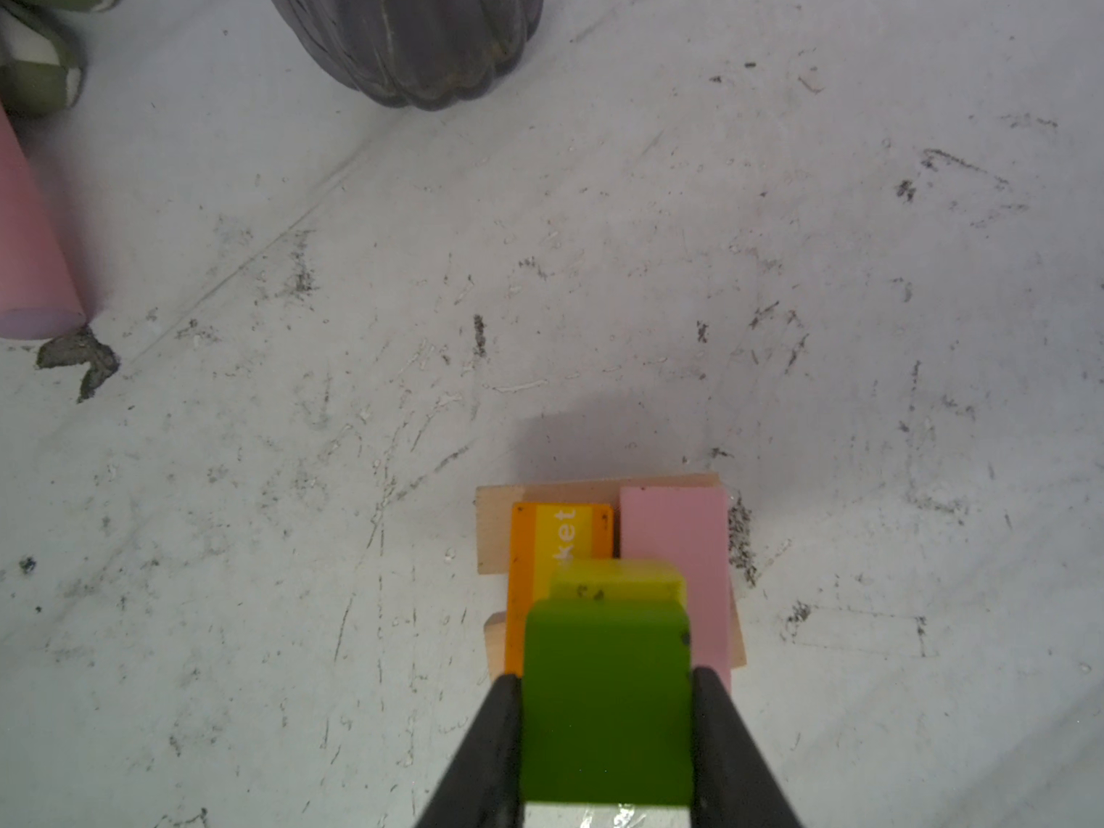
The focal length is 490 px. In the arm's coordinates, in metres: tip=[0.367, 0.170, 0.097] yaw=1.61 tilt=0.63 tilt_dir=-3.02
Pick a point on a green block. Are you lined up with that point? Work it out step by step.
Green block: pixel (606, 737)
Spot straight below the gripper: (595, 695)
Offset right in the picture ≈ 0.003 m
Offset up in the picture ≈ -0.003 m
Picture right, in the arm's axes = (cos(yaw), sin(yaw)) = (cos(1.61), sin(1.61)) = (-0.039, 0.999)
Picture up, in the arm's axes = (-sin(yaw), cos(yaw)) = (-0.999, -0.039)
Move = offset right × picture right + offset up × picture up = 0.003 × (-0.039, 0.999) + (-0.003) × (-0.999, -0.039) = (0.003, 0.003) m
Goal = tip + move = (0.367, 0.170) + (0.003, 0.003) = (0.370, 0.173) m
Length of the move = √(0.003² + 0.003²) = 0.004 m
Lined up (within 0.02 m)? 0.004 < 0.02, so yes
